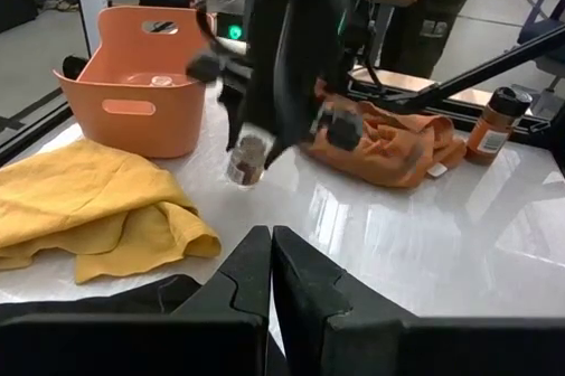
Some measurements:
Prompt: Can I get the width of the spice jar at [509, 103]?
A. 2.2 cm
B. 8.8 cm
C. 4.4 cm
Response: C

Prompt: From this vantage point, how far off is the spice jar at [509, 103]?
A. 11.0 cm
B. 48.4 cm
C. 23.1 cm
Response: B

